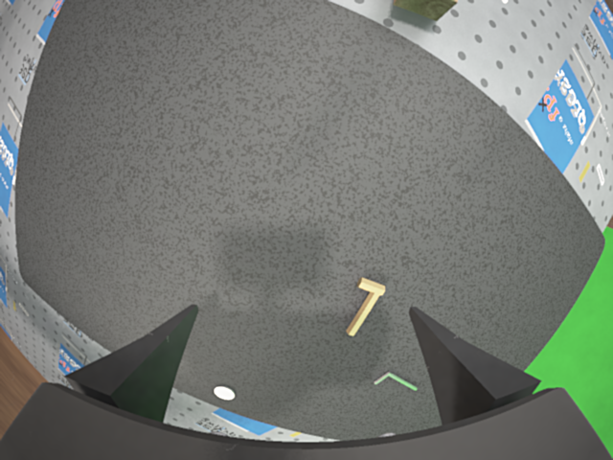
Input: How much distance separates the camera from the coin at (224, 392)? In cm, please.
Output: Approx. 20.1 centimetres.
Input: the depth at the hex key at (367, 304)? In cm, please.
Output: Approx. 16.3 centimetres.
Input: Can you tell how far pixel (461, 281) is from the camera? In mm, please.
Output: Approx. 165 millimetres.
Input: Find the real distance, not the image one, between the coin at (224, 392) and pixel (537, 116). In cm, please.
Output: Approx. 34.1 centimetres.
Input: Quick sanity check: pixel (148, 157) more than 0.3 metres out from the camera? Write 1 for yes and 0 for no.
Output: 0
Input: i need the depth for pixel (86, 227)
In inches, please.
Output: Approx. 6.2 inches.
